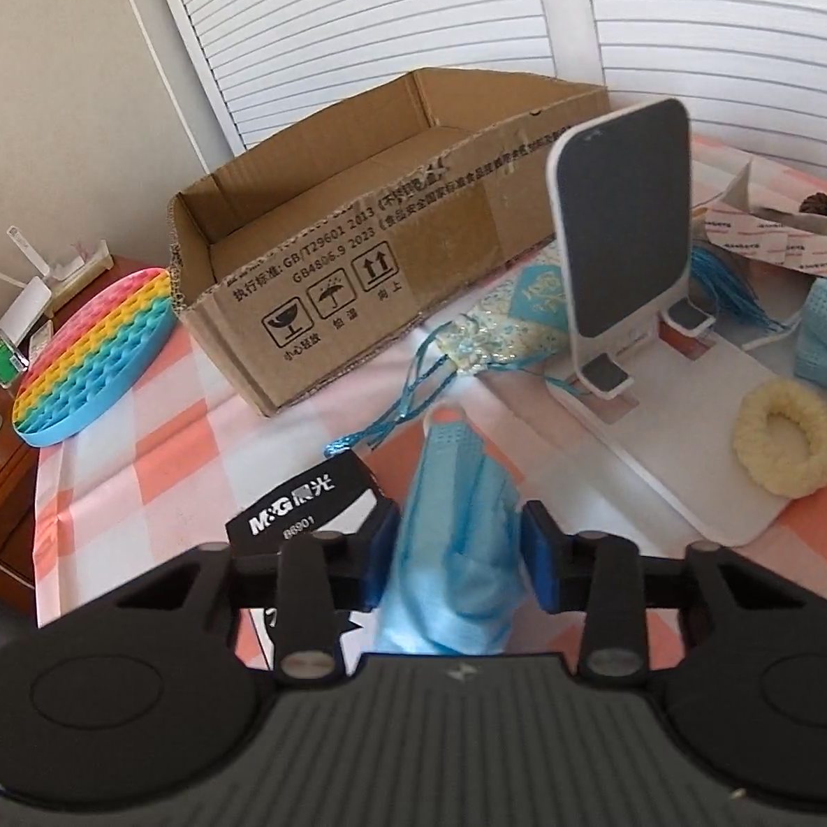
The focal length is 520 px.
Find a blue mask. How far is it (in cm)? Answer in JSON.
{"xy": [453, 589], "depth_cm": 11.0}
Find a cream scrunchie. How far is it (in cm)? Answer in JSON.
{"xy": [772, 469], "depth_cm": 15.2}
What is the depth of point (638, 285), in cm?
18.4
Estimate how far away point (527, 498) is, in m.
0.190
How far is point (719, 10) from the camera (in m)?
0.317
